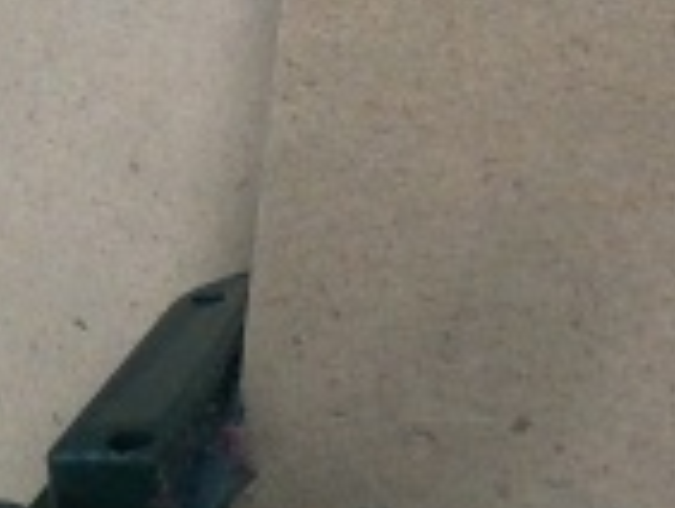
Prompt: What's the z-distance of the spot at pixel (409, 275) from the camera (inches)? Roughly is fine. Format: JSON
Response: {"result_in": 4}

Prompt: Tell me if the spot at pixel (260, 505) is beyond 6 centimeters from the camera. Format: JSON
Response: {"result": true}

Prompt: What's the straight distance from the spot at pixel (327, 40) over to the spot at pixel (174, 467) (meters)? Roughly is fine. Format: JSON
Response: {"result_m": 0.06}

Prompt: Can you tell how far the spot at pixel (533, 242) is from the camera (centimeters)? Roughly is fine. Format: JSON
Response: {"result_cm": 10}

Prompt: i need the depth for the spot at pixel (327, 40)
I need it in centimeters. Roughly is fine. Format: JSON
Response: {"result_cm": 12}

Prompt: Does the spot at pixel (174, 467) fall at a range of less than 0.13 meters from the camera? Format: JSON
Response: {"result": true}

